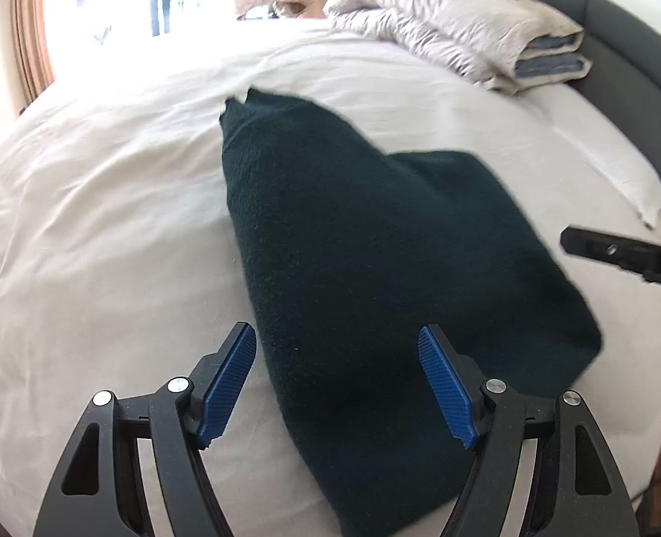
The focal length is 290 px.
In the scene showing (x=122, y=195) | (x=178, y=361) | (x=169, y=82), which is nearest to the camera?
(x=178, y=361)

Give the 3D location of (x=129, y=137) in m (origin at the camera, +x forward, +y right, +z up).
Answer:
(0.239, -0.239, 0.148)

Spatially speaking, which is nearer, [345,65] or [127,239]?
[127,239]

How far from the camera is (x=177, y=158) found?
22.4 centimetres

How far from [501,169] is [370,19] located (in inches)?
31.82

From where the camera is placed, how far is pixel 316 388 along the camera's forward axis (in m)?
0.123

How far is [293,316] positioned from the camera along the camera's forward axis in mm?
129

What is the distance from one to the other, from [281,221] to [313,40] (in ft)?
2.313

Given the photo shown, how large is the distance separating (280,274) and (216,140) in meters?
0.193

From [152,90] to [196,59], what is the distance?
0.568 feet

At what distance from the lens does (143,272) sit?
0.518ft

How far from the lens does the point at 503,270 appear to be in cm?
17.2

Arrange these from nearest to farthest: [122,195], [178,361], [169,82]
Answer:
[178,361] < [122,195] < [169,82]

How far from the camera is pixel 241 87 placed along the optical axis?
32.4cm

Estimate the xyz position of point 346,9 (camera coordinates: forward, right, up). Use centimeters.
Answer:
(69.2, 4.9, 94.3)

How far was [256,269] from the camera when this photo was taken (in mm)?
137

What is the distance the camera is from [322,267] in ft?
0.451

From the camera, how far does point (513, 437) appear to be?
0.045m

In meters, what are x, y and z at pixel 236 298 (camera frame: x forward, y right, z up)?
(0.160, -0.056, -0.018)

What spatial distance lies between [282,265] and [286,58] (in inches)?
19.80

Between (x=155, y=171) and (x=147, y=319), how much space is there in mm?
147

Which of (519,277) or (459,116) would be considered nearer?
(519,277)

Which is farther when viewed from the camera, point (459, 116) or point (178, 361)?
point (459, 116)
